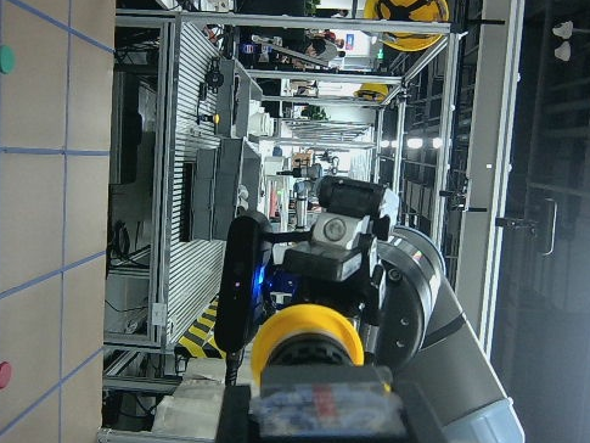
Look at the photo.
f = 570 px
<question>Can you estimate how far the spot at pixel (184, 225) is from the cap located at (304, 341) (cm)?</question>
<answer>~192.3 cm.</answer>
<question>What distance is there between the spot at pixel (340, 235) and the spot at pixel (410, 402) (cm)?</question>
<answer>~17.1 cm.</answer>
<question>The cap located at (304, 341) — depth (cm)?</question>
<answer>~18.2 cm.</answer>
<question>What depth would a depth sensor at the camera report for the spot at pixel (184, 225) (cm)?</question>
<answer>~206.1 cm.</answer>
<question>What's the distance to the spot at pixel (37, 286) from the camera position (cm)?</question>
<answer>~103.9 cm.</answer>
<question>Need depth of the spot at pixel (187, 164) from the camera. (Unit: cm)</question>
<answer>~208.7 cm.</answer>
<question>distance the spot at pixel (187, 164) and the spot at pixel (358, 211)
(Unit: cm)</question>
<answer>~189.7 cm.</answer>
<question>Can you tell how far the spot at pixel (31, 177) is from the camera (cm)?</question>
<answer>~98.6 cm.</answer>
